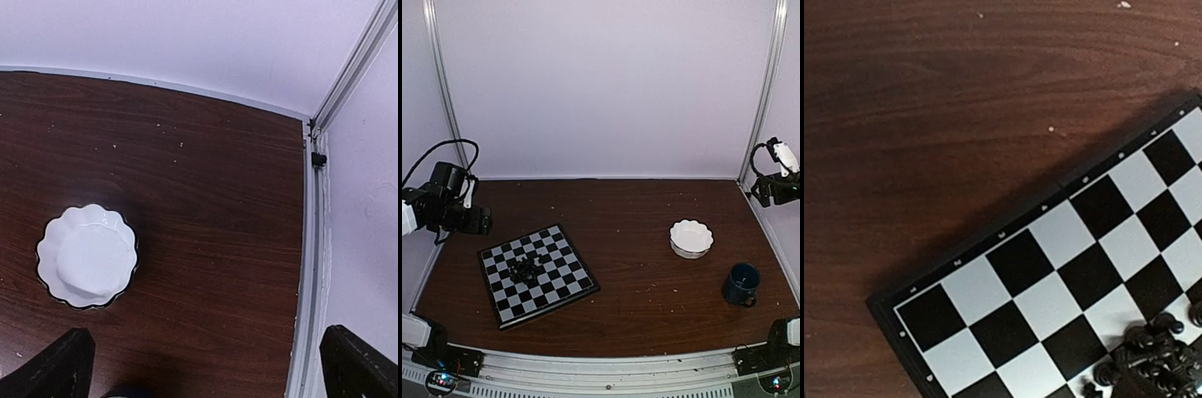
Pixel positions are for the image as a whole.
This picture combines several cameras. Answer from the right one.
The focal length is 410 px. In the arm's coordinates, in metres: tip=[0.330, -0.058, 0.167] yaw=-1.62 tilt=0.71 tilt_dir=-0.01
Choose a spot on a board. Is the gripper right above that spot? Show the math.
Board: pixel (1040, 281)
Where the gripper would land: (964, 341)
Gap right in the picture ≈ 0.045 m
Gap up in the picture ≈ 0.035 m
Picture right, in the arm's axes = (cos(yaw), sin(yaw)) = (cos(-1.62), sin(-1.62)) = (-0.049, -0.999)
Picture up, in the arm's axes = (-sin(yaw), cos(yaw)) = (0.999, -0.049)
Move = gap right × picture right + gap up × picture up = 0.045 × (-0.049, -0.999) + 0.035 × (0.999, -0.049) = (0.033, -0.047) m
Goal = tip + move = (0.330, -0.058) + (0.033, -0.047) = (0.363, -0.105) m
Length of the move = √(0.033² + (-0.047)²) = 0.057 m
Lined up (within 0.02 m)? 0.057 ≥ 0.02, so no
